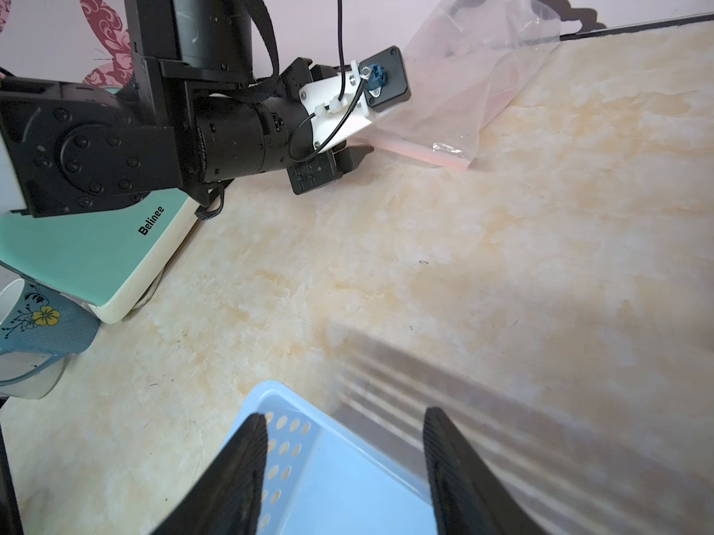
distance camera the spot at pixel (677,486)
A: 0.164 m
B: 0.792 m
C: 1.742 m
D: 0.360 m
A
distance camera the spot at pixel (480,360)
A: 0.140 m
B: 0.359 m
C: 0.576 m
D: 0.224 m
D
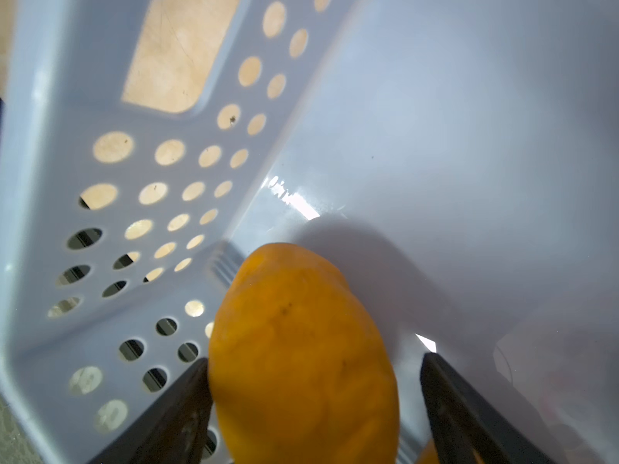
distance camera the spot at pixel (580,66)
A: 0.076 m
B: 0.032 m
C: 0.050 m
D: 0.021 m
A
distance camera the spot at pixel (305,374)
A: 0.134 m
B: 0.042 m
C: 0.024 m
D: 0.075 m
D
